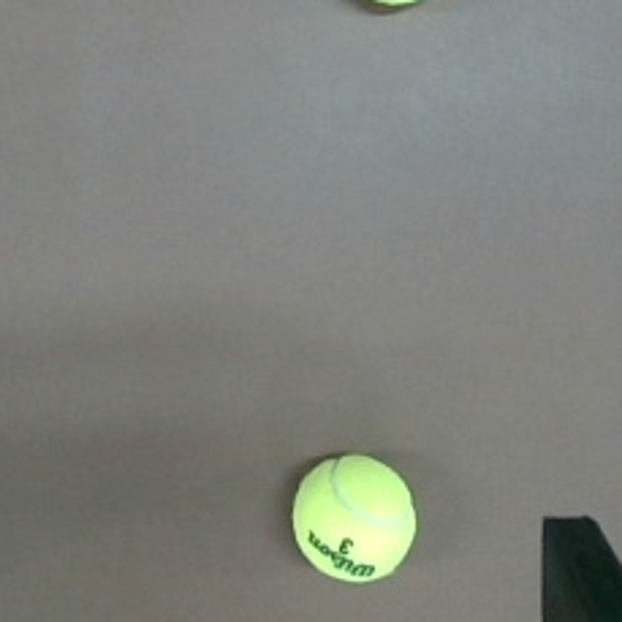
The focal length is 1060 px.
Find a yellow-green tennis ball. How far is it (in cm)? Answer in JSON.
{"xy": [354, 517], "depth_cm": 54.8}
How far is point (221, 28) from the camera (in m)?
0.614
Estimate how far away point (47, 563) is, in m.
0.608
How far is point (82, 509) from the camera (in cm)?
60.9
